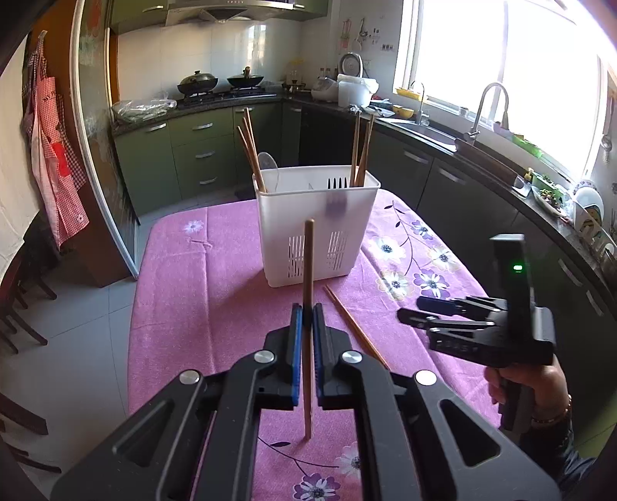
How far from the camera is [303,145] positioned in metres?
1.56

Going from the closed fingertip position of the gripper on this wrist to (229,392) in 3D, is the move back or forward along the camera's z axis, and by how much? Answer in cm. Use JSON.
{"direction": "back", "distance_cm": 7.0}

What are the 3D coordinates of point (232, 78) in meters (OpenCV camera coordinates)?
(-0.579, -1.380, 1.435)

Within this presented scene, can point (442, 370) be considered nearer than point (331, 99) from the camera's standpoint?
Yes

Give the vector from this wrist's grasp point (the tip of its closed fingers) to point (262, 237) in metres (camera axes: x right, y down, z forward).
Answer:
(-0.051, -0.053, 0.147)

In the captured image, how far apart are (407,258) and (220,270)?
32.5 centimetres

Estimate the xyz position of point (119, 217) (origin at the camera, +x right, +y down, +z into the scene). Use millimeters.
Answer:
(-1113, -212, 1084)

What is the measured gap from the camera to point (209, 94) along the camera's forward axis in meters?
1.44

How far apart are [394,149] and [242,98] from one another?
1.17 metres

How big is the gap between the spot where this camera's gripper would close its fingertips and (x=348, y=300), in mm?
217

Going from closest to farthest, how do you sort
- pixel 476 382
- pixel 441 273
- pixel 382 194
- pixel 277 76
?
pixel 476 382 → pixel 441 273 → pixel 382 194 → pixel 277 76

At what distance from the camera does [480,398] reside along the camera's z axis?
8.36 inches

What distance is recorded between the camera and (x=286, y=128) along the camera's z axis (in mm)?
1662

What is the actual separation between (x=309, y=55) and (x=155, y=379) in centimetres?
249.3

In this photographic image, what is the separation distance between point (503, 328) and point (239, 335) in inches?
11.60

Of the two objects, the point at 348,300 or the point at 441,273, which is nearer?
the point at 348,300

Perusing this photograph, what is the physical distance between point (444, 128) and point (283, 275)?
4.739ft

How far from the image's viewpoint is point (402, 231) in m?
0.47

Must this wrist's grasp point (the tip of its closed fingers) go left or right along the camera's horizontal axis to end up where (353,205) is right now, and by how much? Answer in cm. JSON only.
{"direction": "right", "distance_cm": 5.6}

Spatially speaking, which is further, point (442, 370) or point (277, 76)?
point (277, 76)

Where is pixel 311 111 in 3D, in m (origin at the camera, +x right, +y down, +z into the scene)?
(0.037, -0.909, 1.337)

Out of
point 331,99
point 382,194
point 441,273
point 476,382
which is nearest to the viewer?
point 476,382

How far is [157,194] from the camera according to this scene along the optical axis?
1501 millimetres

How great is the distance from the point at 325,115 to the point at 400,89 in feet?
2.02

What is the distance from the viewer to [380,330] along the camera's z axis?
0.984 ft

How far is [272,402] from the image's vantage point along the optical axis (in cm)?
6.6

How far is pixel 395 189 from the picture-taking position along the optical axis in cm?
105.0
